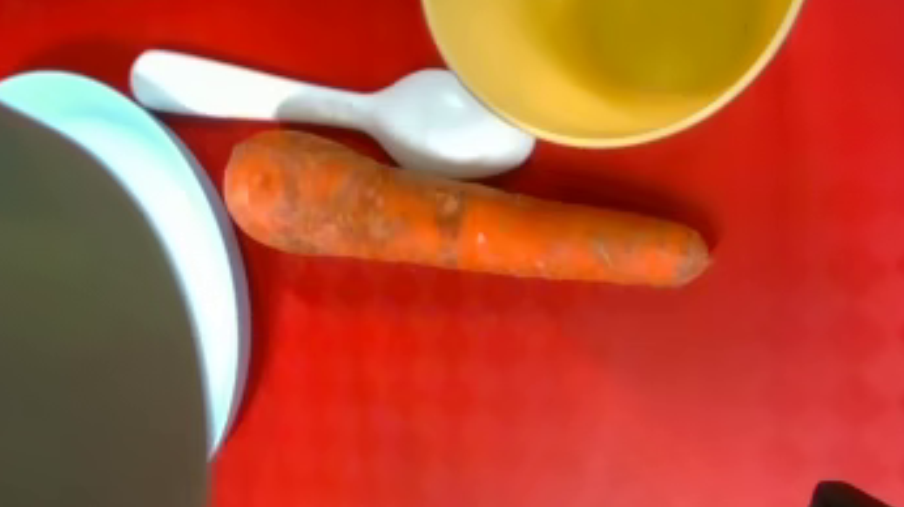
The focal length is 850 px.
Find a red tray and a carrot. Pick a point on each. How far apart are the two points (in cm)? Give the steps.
Red tray: pixel (526, 458), depth ≈ 26.7 cm
Carrot: pixel (317, 199), depth ≈ 25.1 cm
Offset across the image ≈ 10.3 cm
Depth offset = 26.7 - 25.1 = 1.6 cm
Straight-line distance = √(offset across the image² + depth offset²) = √(10.3² + 1.6²) = 10.4 cm
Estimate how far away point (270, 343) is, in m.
0.309
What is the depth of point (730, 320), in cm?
23.5
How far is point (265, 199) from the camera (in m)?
0.257
